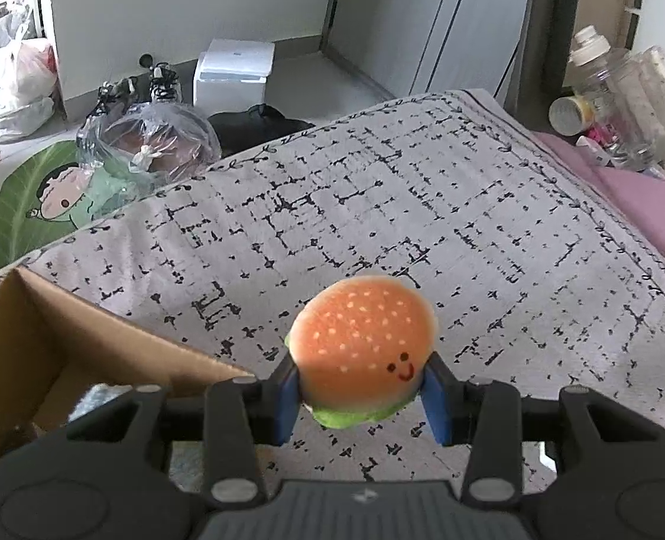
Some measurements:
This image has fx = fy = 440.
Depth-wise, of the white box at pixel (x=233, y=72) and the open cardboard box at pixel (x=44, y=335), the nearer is the open cardboard box.
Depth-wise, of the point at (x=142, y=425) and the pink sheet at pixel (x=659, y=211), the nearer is the point at (x=142, y=425).
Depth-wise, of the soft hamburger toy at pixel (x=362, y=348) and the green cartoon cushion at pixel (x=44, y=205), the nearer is the soft hamburger toy.
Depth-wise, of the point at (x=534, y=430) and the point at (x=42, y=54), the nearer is the point at (x=534, y=430).
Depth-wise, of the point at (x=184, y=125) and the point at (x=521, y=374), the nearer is the point at (x=521, y=374).
